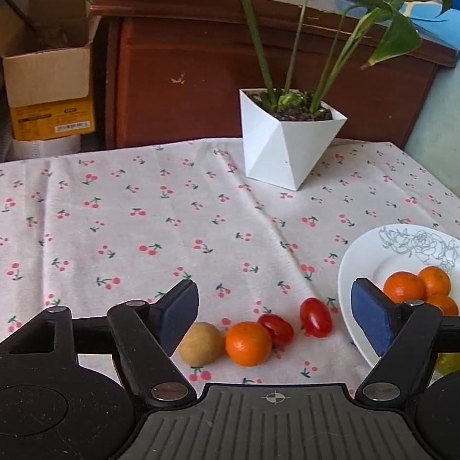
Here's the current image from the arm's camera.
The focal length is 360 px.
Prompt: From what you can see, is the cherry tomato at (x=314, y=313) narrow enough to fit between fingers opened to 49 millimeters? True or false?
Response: True

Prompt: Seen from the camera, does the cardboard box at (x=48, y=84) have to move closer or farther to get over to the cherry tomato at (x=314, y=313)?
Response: closer

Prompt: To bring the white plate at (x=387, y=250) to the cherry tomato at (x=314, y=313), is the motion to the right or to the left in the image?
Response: left

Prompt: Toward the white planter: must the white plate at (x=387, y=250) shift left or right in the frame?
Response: left

